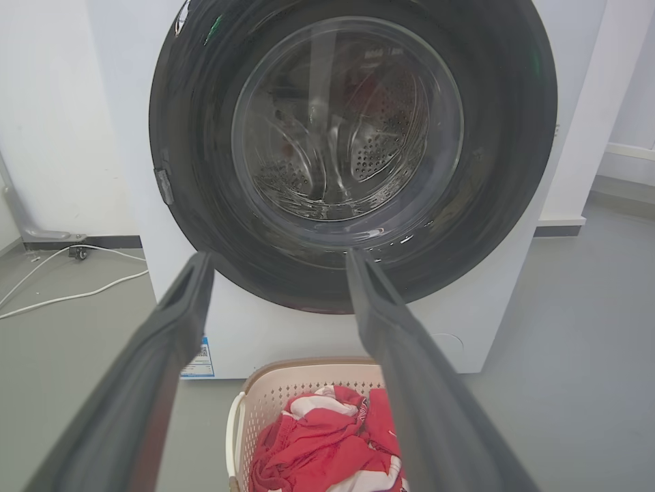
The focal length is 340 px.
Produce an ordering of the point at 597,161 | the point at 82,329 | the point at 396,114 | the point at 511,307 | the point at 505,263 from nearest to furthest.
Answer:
the point at 396,114
the point at 505,263
the point at 82,329
the point at 511,307
the point at 597,161

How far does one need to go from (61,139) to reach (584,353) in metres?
1.50

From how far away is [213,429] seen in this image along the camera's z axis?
1.945 ft

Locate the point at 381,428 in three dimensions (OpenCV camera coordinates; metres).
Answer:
(0.082, 0.283, 0.529)

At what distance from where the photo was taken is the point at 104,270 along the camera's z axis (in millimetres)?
1015

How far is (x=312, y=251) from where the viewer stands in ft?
1.66

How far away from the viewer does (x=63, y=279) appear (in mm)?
962

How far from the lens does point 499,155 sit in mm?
433

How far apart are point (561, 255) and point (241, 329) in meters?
1.08

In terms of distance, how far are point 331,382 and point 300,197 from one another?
1.026ft

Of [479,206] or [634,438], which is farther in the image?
[634,438]

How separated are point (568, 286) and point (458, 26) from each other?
912 millimetres

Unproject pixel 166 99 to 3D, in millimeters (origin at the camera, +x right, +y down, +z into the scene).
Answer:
(-186, -170, 363)

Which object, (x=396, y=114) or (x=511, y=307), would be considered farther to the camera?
(x=511, y=307)

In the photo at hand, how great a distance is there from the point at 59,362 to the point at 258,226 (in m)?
0.62

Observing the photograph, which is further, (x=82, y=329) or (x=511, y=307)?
(x=511, y=307)

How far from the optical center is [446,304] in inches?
23.32

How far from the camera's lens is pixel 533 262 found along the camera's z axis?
1.10 m

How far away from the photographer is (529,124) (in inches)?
16.08

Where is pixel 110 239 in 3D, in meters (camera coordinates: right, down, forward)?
(-0.769, -0.022, 1.109)

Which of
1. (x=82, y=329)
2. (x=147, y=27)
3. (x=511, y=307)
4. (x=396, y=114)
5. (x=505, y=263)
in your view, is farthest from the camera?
(x=511, y=307)

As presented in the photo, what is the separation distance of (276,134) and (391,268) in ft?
0.84

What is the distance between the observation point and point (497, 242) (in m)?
0.48
